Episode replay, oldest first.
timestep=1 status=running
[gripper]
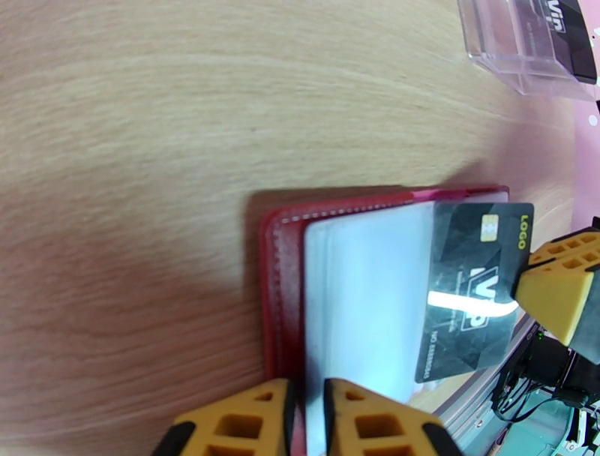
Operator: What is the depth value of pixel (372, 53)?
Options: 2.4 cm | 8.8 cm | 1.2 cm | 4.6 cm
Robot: 8.8 cm
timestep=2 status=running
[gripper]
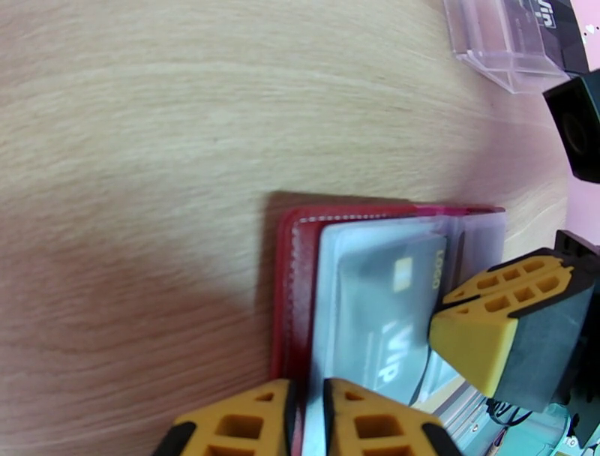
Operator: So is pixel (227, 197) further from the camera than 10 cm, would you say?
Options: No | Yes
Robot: No
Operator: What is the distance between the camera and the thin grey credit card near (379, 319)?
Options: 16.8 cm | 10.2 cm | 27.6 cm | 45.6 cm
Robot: 10.2 cm
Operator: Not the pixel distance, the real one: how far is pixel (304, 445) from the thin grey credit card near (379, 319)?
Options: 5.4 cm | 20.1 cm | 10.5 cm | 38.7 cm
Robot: 5.4 cm
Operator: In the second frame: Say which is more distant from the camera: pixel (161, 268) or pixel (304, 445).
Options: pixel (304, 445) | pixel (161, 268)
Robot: pixel (304, 445)
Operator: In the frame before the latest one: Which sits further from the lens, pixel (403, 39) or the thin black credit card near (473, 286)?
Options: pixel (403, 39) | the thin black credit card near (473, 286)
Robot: the thin black credit card near (473, 286)
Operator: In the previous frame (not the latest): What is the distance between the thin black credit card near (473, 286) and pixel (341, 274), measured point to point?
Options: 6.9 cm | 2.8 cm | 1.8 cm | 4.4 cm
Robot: 6.9 cm
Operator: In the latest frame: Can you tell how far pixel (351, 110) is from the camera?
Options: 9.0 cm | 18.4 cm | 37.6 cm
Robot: 9.0 cm
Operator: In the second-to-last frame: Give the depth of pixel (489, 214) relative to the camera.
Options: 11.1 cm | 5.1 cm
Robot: 11.1 cm
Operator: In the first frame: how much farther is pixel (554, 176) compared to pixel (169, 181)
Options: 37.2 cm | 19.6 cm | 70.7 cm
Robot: 19.6 cm
